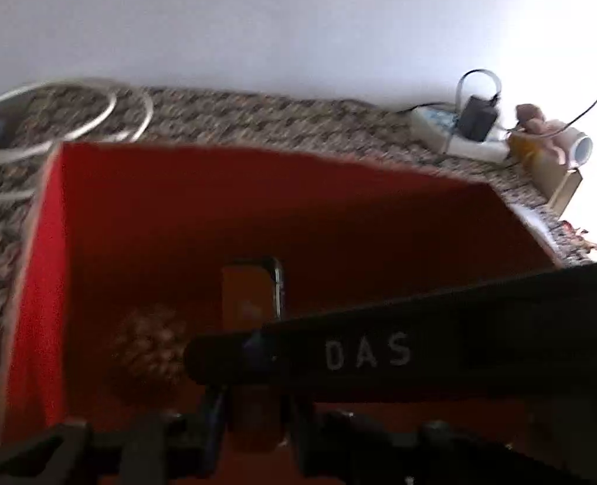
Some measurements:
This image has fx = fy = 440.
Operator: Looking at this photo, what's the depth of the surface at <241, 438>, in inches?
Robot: about 4.7 in
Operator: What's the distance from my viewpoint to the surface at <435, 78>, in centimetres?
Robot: about 71.0 cm
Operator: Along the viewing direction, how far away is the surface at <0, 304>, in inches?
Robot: about 9.8 in
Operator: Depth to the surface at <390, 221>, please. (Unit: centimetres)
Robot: about 29.1 cm
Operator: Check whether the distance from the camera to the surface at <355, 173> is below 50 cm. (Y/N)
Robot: Y
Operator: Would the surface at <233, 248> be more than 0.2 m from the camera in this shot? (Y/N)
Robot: Y
